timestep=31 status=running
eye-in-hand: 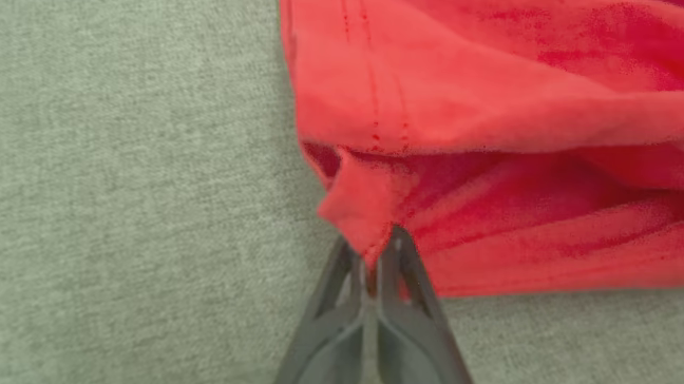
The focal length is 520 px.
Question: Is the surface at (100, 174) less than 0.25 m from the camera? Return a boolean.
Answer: true

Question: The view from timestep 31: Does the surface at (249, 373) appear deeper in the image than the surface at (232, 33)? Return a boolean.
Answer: false

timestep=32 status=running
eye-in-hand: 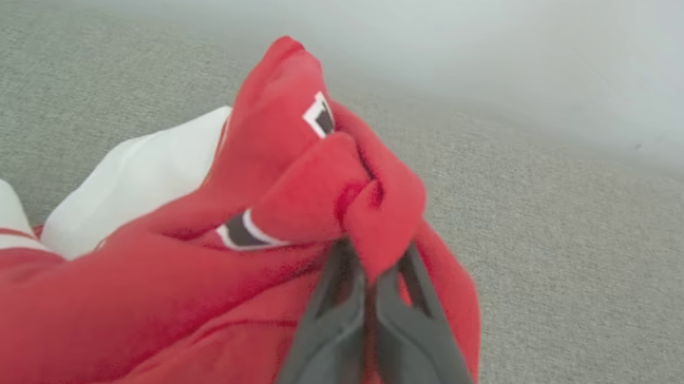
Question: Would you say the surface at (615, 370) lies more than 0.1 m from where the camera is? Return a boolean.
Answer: true

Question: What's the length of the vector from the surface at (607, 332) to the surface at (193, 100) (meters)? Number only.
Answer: 0.240

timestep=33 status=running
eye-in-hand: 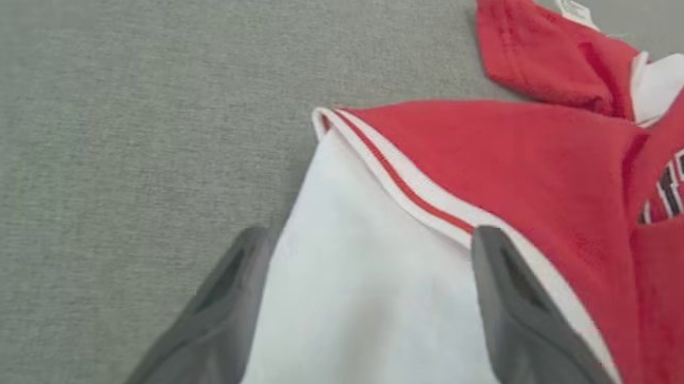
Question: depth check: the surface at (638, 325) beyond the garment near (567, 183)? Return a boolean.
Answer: false

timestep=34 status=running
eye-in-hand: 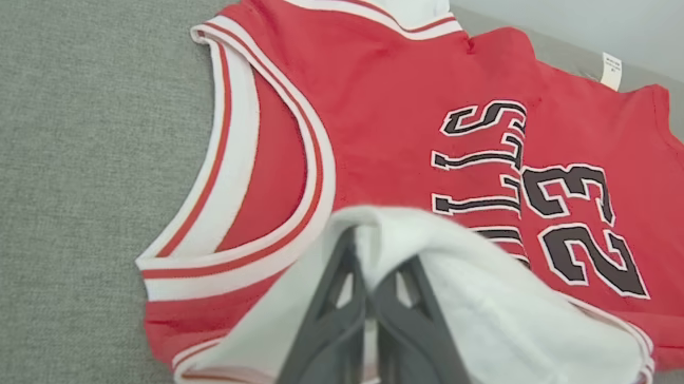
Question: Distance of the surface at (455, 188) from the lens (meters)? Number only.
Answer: 0.273

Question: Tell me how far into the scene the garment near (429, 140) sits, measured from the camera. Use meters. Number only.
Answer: 0.290

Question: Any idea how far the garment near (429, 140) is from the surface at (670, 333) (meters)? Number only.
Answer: 0.170

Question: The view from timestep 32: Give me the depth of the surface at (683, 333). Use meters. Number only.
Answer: 0.258

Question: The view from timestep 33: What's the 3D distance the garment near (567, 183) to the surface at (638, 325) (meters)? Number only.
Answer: 0.047

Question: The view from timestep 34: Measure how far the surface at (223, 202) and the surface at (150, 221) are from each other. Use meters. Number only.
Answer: 0.029

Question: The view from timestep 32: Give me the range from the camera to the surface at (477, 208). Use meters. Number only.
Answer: 0.274

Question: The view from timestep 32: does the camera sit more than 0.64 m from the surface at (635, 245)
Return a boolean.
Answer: false

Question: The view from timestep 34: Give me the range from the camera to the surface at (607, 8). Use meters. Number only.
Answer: 0.643

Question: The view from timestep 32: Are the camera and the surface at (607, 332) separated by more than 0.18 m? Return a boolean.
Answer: true

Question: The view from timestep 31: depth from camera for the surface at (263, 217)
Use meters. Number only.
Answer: 0.116

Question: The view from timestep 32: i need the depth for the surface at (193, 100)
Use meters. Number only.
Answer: 0.276

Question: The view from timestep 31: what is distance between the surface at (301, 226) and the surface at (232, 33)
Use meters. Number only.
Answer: 0.062

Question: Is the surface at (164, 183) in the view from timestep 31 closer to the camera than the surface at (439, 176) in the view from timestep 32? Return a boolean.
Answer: true

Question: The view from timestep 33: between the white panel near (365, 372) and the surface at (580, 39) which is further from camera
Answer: surface at (580, 39)

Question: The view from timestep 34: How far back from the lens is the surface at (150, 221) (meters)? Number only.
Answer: 0.204

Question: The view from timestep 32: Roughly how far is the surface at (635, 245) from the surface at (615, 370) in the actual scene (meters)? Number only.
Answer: 0.085

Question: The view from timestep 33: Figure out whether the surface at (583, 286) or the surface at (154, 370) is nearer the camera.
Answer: surface at (154, 370)

